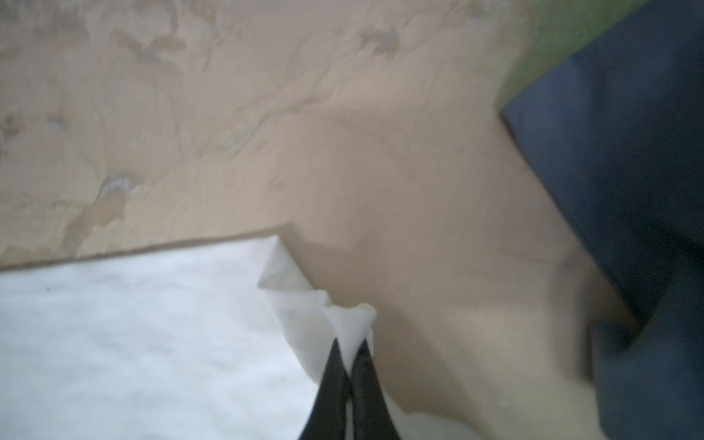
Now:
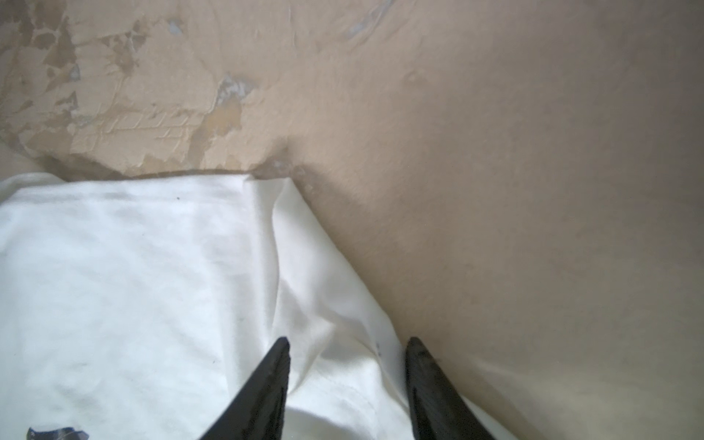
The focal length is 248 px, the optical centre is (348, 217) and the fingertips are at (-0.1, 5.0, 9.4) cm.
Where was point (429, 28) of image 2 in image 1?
[285, 147]
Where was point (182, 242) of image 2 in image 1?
[50, 334]
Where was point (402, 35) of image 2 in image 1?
[266, 150]
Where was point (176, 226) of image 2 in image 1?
[43, 318]
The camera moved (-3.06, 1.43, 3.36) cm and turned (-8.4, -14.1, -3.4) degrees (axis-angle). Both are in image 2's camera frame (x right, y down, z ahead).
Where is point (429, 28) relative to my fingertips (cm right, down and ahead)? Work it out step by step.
In image 1: (285, 147)
Lens distortion: small
Without the rotation = (285, 147) rotated by (8.4, 14.1, 3.4) degrees = (351, 106)
Disparity in x = 351 - 429 = -78 px
Pixels from centre = 351 - 348 = 3 px
Depth = (focal length · move right - pixels from centre · move ahead) / disparity = (248 · (-3.06) - 3 · 3.36) / (-78) = (-758.88 - 10.08) / (-78) = -768.96 / (-78) = 9.9 cm
Right of the camera ≈ 3.2 cm
Down from the camera ≈ -7.1 cm
Offset = (right, down, depth) - fingertips = (3.2, -7.1, 9.9) - (-0.1, 5.0, 9.4) = (3.3, -12.1, 0.5) cm
Is that point where the fingertips would close? no
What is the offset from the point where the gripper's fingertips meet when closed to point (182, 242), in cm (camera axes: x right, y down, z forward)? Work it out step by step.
In image 1: (50, 334)
Lens distortion: small, but non-square pixels can throw off triangulation
Depth ≈ 13.1 cm
Right of the camera = (x - centre x) · depth / focal length = (182 - 348) · 13.1 / 248 = -8.8 cm
Down from the camera = (y - centre y) · depth / focal length = (242 - 217) · 13.1 / 248 = 1.3 cm
Offset = (right, down, depth) - fingertips = (-8.8, 1.3, 13.1) - (-0.1, 5.0, 9.4) = (-8.7, -3.7, 3.7) cm
Is that point where the fingertips would close? no
